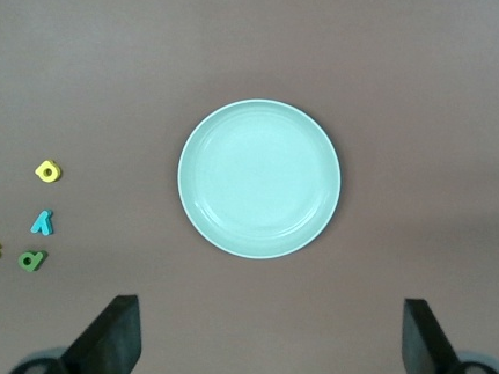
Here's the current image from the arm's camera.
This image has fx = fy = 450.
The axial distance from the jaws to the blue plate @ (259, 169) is 40.4 cm.
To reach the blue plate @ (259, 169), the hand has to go left.
